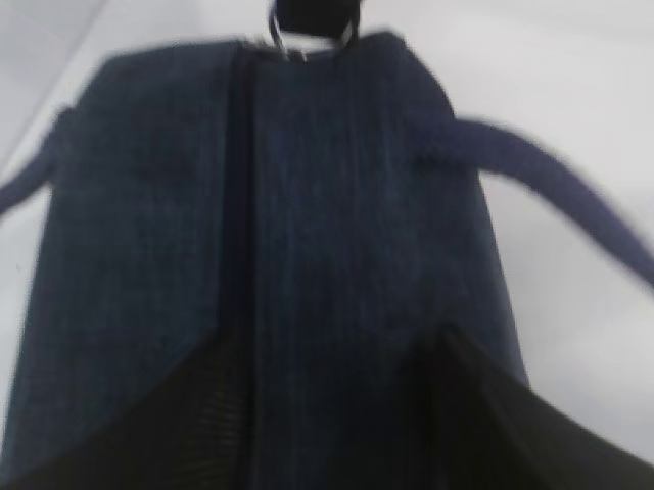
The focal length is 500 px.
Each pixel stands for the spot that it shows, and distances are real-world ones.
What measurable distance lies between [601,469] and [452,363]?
36 mm

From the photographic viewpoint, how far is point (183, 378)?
91 mm

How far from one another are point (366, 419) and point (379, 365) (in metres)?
0.012

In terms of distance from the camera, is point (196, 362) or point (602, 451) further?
point (196, 362)

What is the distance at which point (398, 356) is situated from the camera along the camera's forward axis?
114mm

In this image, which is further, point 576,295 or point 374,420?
point 576,295

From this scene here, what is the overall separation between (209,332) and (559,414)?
74 mm

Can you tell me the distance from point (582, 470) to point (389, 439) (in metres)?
0.051

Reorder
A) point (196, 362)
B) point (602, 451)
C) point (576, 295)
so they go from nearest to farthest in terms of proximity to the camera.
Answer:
1. point (602, 451)
2. point (196, 362)
3. point (576, 295)

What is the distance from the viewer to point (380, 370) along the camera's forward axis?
0.372ft

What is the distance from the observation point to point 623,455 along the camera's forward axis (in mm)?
68

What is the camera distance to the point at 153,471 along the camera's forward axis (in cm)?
6.5

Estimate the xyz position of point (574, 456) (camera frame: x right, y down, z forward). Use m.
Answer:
(0.033, 0.030, 0.067)

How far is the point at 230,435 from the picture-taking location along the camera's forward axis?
0.338ft

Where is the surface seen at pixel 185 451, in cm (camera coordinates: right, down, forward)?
(-2.1, 3.4, 7.6)

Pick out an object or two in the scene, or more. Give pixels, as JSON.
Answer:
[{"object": "loop handle", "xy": [552, 184]}]

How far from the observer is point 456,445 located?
9.7cm

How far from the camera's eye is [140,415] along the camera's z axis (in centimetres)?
8.0
